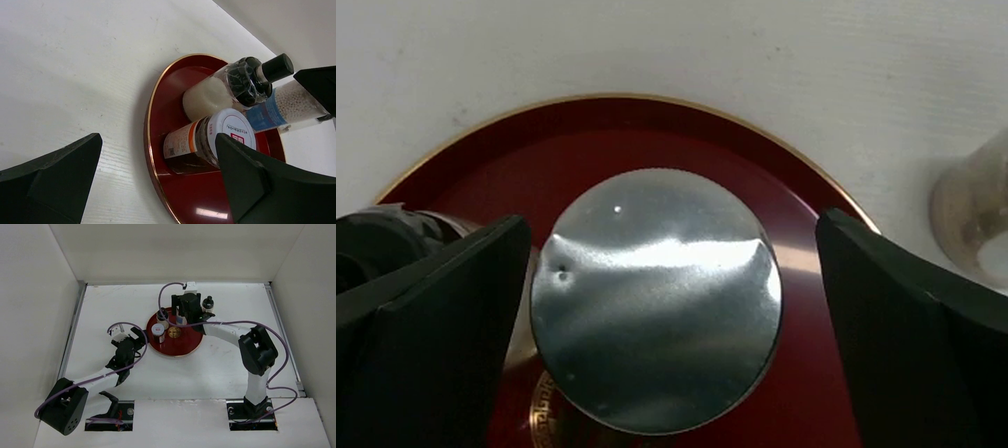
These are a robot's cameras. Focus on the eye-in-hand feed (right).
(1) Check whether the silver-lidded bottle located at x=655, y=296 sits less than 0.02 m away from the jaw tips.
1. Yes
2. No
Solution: 2. No
